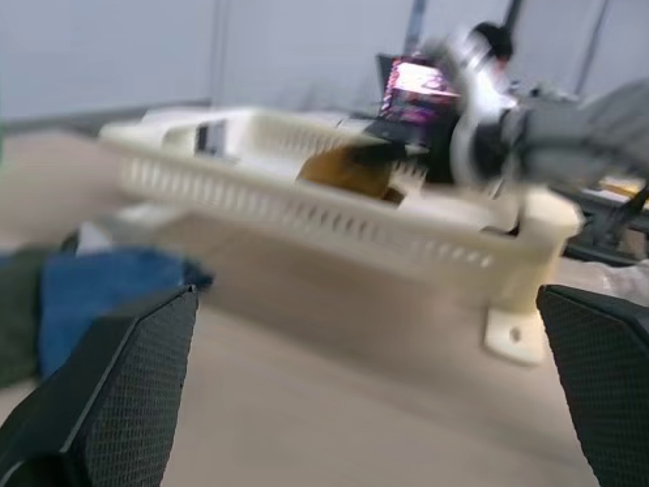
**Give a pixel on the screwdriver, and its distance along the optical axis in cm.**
can't see any screwdriver

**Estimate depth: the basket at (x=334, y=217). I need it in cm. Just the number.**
33.4

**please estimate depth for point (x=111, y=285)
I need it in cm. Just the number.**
31.9

